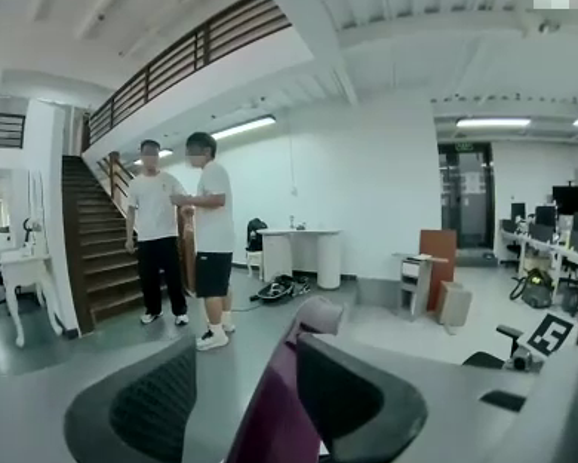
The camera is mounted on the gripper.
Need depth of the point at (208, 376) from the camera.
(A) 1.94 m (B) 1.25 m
B
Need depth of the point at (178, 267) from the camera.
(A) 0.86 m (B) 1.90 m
B
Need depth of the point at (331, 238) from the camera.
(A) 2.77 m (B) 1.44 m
A
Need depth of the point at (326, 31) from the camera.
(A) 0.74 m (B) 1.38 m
B
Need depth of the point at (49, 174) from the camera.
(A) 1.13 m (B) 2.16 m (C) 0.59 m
A
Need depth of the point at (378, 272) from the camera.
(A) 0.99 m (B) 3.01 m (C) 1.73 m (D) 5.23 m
B
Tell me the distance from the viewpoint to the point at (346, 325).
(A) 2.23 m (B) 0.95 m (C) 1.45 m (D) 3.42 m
A
